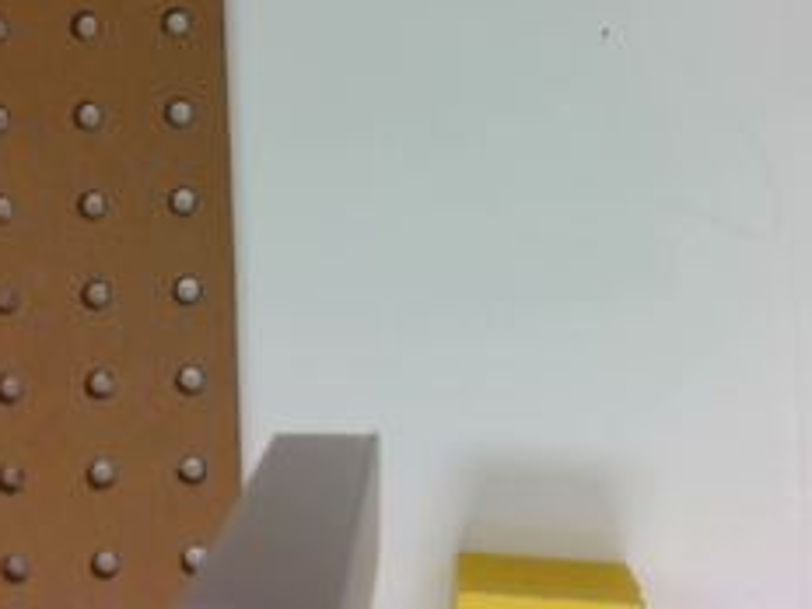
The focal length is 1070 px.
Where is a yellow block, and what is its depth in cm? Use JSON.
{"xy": [547, 579], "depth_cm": 29.0}
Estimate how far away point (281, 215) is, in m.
0.308
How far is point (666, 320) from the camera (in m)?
0.306
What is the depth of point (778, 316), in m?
0.307
